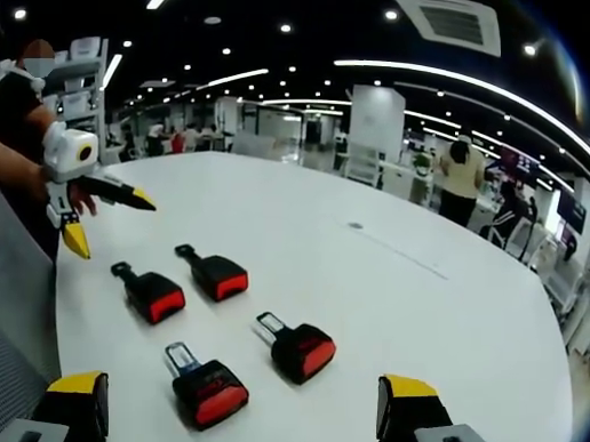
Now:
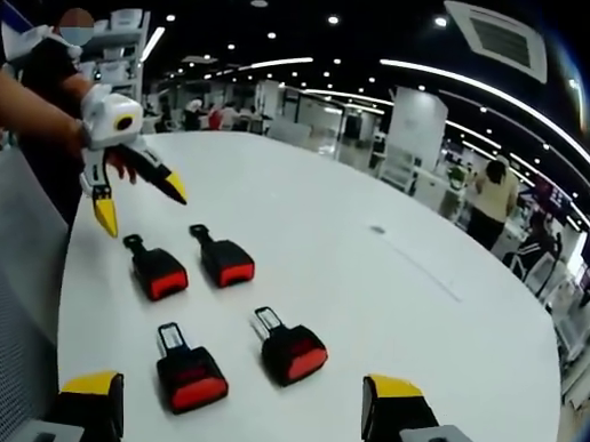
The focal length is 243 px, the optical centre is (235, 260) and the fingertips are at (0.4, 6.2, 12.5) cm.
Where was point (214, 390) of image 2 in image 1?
[235, 399]
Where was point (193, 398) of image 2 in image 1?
[216, 410]
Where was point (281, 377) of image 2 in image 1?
[296, 376]
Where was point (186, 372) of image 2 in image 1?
[204, 387]
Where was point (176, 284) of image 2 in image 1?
[174, 305]
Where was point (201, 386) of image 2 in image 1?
[222, 398]
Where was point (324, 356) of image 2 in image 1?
[332, 348]
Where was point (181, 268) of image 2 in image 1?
[176, 288]
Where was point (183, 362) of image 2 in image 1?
[198, 378]
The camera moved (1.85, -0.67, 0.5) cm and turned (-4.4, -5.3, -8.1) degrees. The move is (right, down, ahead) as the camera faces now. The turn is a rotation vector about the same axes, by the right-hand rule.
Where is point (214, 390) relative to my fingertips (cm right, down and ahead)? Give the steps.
Match in image 1: (235, 399)
Lens distortion: noticeable, but triangulation still works here
With the camera's turn undone = (235, 399) rotated by (4.4, 5.3, 8.1) degrees = (239, 376)
Shift in x = 239 - 214 = 25 px
Pixels from centre = 239 - 235 = 4 px
Depth = (focal length · move right - pixels from centre · move ahead) / shift = (243 · 1.85 - 4 · 0.5) / 25 = (449.55 - 2) / 25 = 447.55 / 25 = 17.9 cm
Right of the camera ≈ -1.7 cm
Down from the camera ≈ 10.6 cm
From the fingertips = (right, down, depth) - fingertips = (-1.7, 10.6, 17.9) - (0.4, 6.2, 12.5) = (-2.1, 4.4, 5.4) cm
Is that point where the fingertips would close? no
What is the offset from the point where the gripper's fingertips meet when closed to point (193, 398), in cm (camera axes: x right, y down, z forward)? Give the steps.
Match in image 1: (216, 410)
Lens distortion: noticeable, but triangulation still works here
With the camera's turn undone = (216, 410) rotated by (4.4, 5.3, 8.1) degrees = (220, 382)
Shift in x = 220 - 193 = 27 px
Pixels from centre = 220 - 235 = -15 px
Depth = (focal length · move right - pixels from centre · move ahead) / shift = (243 · 1.85 - (-15) · 0.5) / 27 = (449.55 - (-7.5)) / 27 = 457.05 / 27 = 16.9 cm
Right of the camera ≈ -3.3 cm
Down from the camera ≈ 10.9 cm
From the fingertips = (right, down, depth) - fingertips = (-3.3, 10.9, 16.9) - (0.4, 6.2, 12.5) = (-3.7, 4.7, 4.4) cm
Is that point where the fingertips would close? no
